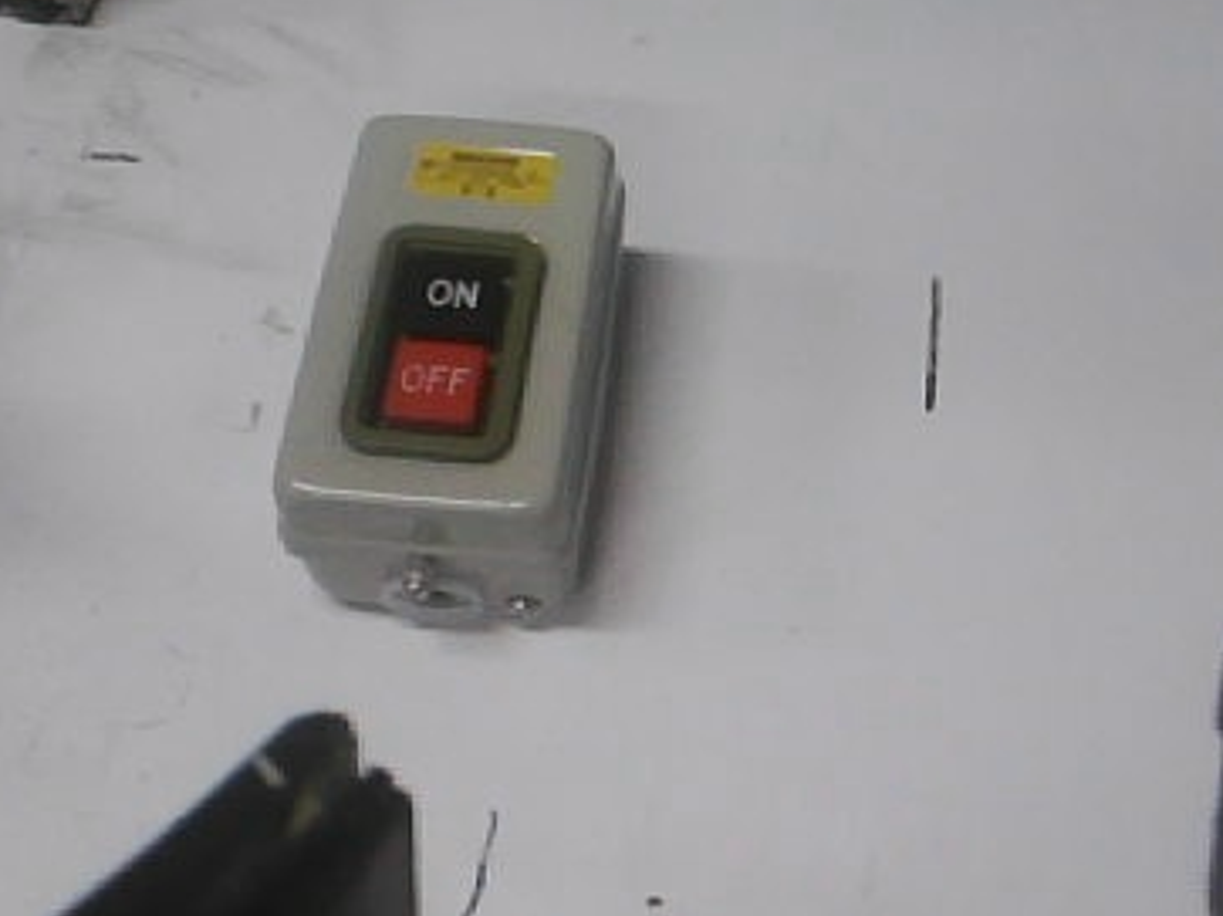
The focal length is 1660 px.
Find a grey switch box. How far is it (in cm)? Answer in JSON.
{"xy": [437, 454], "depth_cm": 31.3}
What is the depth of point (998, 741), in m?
0.342
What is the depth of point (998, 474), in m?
0.375
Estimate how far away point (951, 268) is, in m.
0.405
